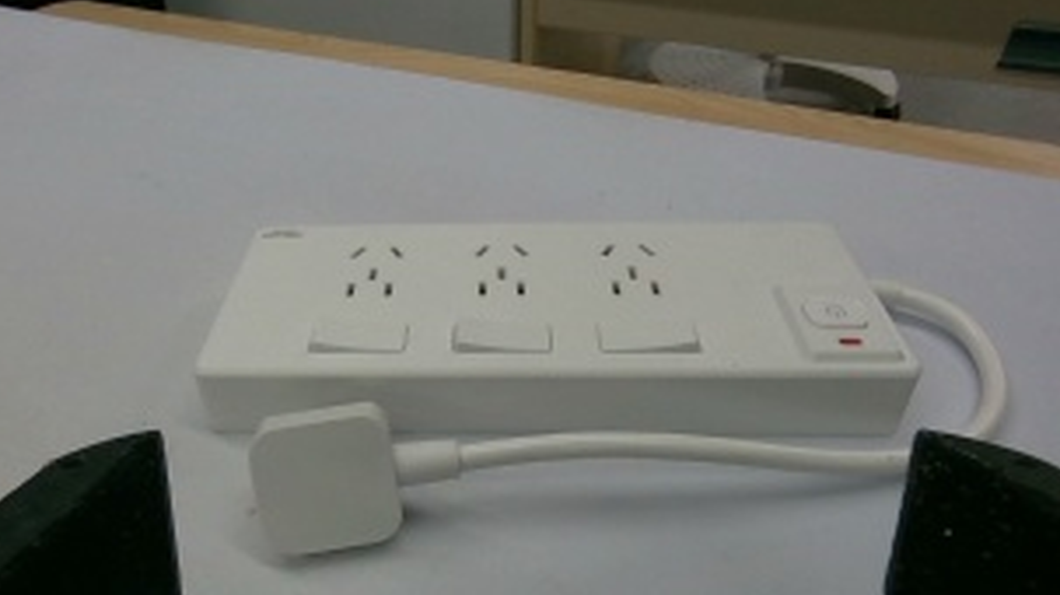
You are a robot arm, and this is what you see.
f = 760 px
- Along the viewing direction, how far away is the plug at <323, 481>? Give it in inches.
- about 7.6 inches
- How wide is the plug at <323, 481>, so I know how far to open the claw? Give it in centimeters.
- about 3.4 centimeters
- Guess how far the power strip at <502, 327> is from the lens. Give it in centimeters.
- about 23.3 centimeters
